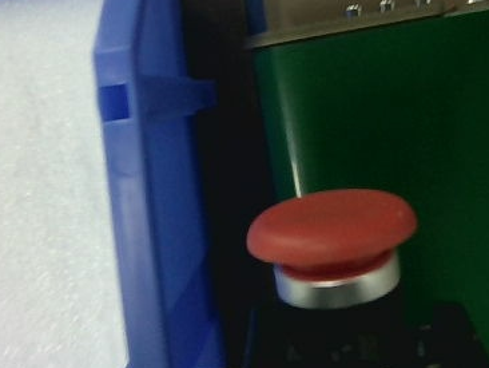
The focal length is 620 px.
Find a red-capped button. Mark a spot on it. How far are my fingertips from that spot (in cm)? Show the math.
Where the fingertips would meet: at (356, 342), depth ≈ 16.0 cm
Red-capped button: at (323, 234), depth ≈ 13.4 cm
Forward = object depth - fingertip depth = 13.4 - 16.0 = -2.6 cm
Right of the fingertips ≈ -0.9 cm
Down from the fingertips ≈ -3.3 cm
Total distance = sqrt(forward^2 + right^2 + down^2) = sqrt((-2.6)^2 + (-0.9)^2 + (-3.3)^2) = 4.3 cm
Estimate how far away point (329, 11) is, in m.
0.305
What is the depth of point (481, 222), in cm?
23.5
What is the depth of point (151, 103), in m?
0.208
